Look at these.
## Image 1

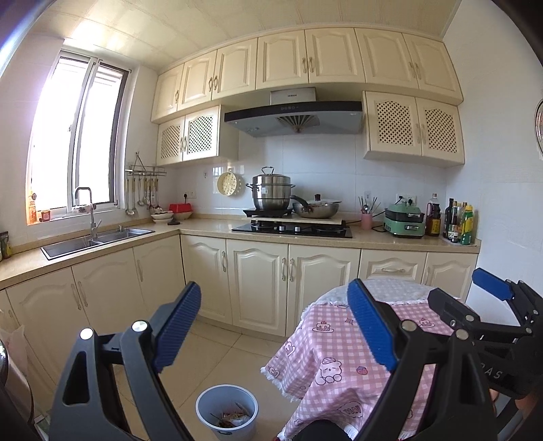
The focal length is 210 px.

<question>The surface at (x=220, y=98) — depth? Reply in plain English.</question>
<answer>The camera is 1.34 meters from the surface at (x=220, y=98).</answer>
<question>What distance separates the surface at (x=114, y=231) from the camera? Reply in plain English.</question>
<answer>Maybe 1.28 meters.</answer>
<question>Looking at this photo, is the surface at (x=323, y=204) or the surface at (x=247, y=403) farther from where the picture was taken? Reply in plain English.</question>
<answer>Farther: the surface at (x=323, y=204)</answer>
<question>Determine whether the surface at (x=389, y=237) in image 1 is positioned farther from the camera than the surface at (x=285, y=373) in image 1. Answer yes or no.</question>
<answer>Yes</answer>
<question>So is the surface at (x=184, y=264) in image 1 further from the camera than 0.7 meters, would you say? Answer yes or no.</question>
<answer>Yes</answer>
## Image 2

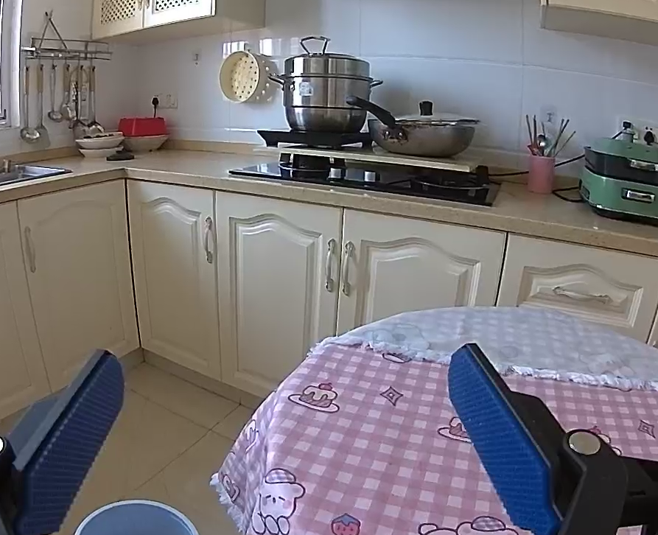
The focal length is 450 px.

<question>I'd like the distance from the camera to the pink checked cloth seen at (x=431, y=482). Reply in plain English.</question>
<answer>It's about 0.36 meters away.</answer>
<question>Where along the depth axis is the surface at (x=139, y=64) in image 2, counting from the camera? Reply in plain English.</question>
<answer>The surface at (x=139, y=64) in image 2 sits about 1.99 meters away.</answer>
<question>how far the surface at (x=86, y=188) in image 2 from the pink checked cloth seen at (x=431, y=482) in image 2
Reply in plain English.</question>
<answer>Somewhere around 1.35 meters.</answer>
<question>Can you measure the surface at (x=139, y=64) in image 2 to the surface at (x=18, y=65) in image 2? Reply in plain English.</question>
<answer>Around 0.69 meters.</answer>
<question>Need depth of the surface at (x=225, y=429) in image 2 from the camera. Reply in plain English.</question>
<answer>The surface at (x=225, y=429) in image 2 sits about 1.40 meters away.</answer>
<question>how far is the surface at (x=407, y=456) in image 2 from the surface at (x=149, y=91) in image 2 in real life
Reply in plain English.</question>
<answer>Looks like 2.16 meters.</answer>
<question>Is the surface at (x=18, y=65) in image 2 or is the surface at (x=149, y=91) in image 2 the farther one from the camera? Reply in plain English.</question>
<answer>The more distant is the surface at (x=149, y=91) in image 2.</answer>
